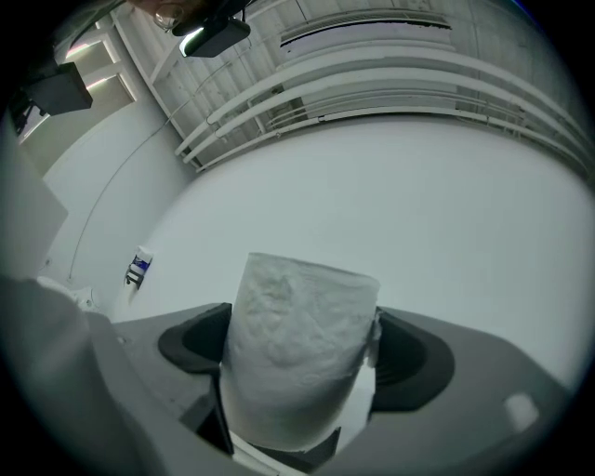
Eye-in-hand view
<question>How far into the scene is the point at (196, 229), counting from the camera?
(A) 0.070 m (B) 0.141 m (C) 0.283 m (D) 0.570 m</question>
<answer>(D) 0.570 m</answer>
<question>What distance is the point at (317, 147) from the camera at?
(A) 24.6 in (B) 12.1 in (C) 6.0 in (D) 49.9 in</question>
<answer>(A) 24.6 in</answer>
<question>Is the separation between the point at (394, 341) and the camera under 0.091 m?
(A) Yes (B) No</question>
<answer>(A) Yes</answer>
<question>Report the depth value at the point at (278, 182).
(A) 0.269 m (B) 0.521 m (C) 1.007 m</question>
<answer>(B) 0.521 m</answer>
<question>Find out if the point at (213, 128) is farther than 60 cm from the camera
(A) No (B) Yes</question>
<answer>(B) Yes</answer>
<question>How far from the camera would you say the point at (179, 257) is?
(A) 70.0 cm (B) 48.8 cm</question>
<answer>(B) 48.8 cm</answer>
